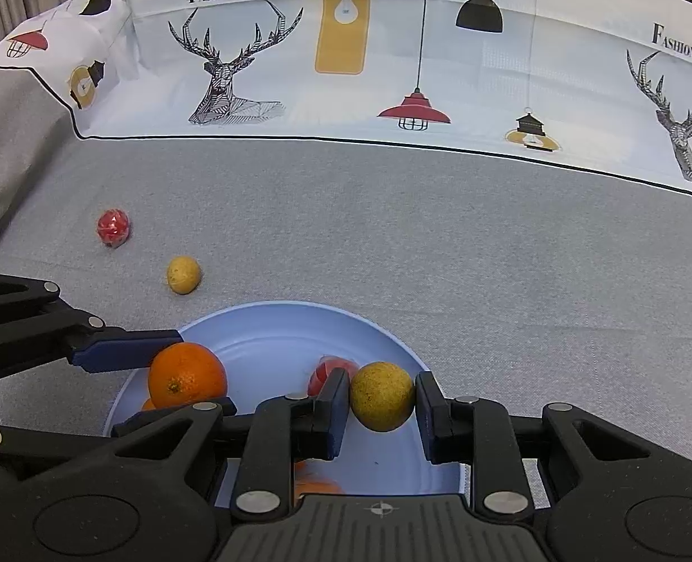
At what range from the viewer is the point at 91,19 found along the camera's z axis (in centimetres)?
43.4

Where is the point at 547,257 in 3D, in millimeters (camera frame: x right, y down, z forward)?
(157, -19, 306)

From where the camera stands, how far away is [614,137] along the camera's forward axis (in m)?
0.414

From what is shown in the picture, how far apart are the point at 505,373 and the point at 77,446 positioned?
22.9cm

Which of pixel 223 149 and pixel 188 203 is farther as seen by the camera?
pixel 223 149

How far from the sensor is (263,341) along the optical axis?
258 mm

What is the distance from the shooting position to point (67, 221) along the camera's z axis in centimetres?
36.0

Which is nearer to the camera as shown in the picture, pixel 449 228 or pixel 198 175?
pixel 449 228

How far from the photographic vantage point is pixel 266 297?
0.970 feet

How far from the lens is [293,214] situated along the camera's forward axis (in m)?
0.351

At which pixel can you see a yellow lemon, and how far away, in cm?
[382,395], 12.7 cm

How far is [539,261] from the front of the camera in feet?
0.995

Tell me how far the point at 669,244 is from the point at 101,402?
0.481 metres

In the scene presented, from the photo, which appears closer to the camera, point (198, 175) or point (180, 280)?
point (180, 280)

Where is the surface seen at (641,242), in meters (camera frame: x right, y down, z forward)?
(0.263, -0.035, 0.312)

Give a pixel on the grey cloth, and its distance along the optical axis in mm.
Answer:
[556,253], 308 mm

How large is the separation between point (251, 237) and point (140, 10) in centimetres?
43.2

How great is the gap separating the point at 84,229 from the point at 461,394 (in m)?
0.359

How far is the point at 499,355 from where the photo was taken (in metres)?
0.254
